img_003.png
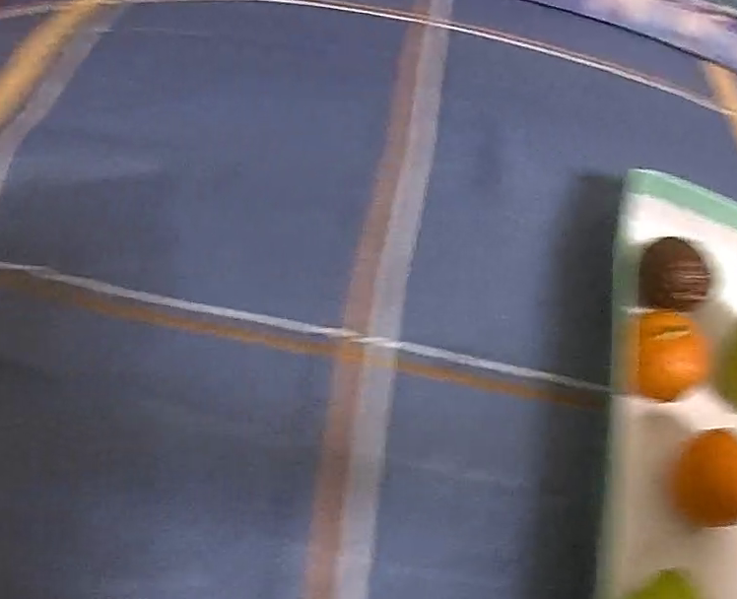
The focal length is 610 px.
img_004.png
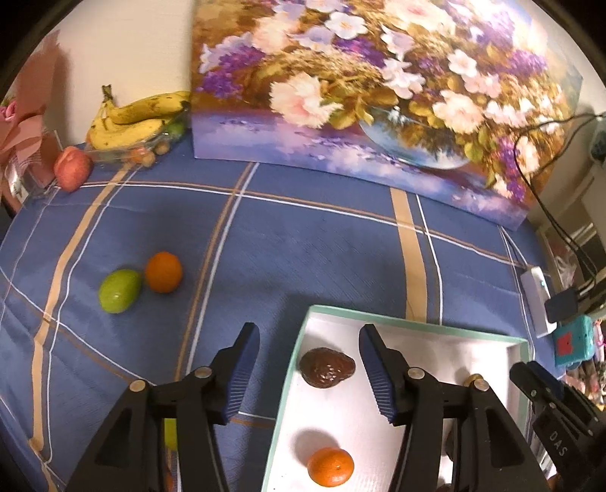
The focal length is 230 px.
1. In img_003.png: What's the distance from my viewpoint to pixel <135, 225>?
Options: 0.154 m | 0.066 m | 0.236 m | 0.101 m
0.236 m
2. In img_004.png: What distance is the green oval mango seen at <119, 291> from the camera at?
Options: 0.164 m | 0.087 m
0.164 m
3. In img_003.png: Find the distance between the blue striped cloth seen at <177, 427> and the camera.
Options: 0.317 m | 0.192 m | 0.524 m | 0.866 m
0.192 m
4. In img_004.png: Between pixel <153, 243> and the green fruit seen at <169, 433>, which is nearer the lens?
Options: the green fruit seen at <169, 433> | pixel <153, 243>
the green fruit seen at <169, 433>
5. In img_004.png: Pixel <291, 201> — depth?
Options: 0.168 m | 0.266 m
0.266 m
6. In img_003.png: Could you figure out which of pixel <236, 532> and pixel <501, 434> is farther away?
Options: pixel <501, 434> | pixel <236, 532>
pixel <501, 434>
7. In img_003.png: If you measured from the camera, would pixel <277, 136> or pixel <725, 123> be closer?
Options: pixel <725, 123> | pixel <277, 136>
pixel <277, 136>
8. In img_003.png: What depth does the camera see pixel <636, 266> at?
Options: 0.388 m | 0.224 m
0.224 m
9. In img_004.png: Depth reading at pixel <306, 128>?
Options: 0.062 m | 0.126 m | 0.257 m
0.257 m
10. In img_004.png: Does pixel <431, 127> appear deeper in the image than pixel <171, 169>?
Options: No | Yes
No
